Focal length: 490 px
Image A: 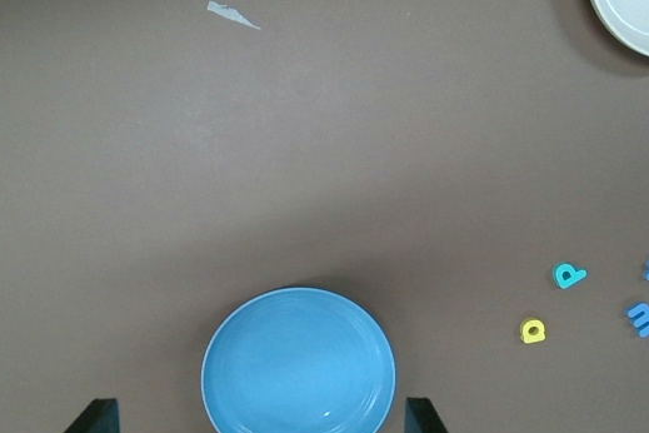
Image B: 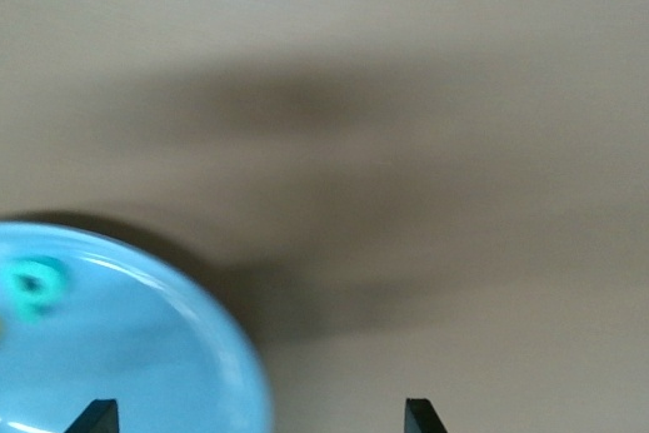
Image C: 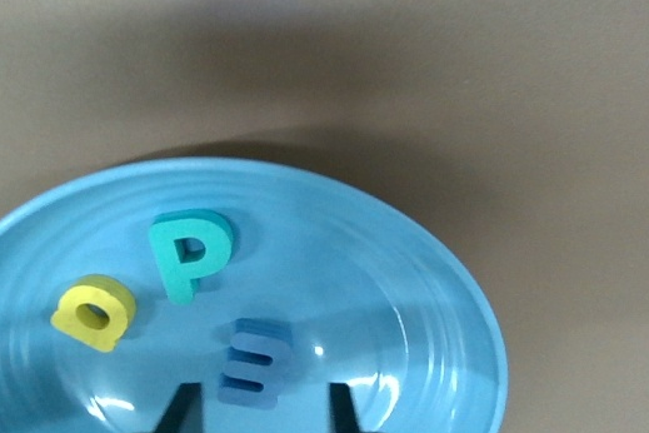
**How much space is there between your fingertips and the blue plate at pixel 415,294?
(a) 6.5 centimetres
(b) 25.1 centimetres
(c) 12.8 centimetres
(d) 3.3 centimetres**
(a) 6.5 centimetres

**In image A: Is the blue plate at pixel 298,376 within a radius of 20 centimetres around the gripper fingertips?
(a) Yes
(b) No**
(b) No

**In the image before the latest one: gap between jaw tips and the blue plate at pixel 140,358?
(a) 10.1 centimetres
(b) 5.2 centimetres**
(a) 10.1 centimetres

